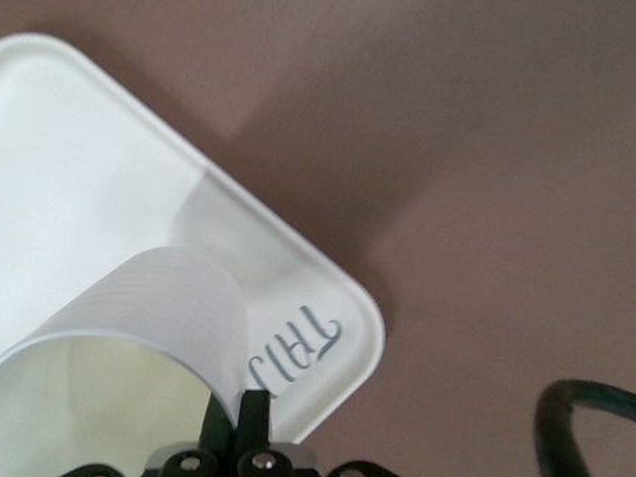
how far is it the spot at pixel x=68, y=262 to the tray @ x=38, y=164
About 4.7 centimetres
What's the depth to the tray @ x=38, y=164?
About 23.0 centimetres
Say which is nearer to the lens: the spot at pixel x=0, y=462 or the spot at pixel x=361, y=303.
The spot at pixel x=0, y=462
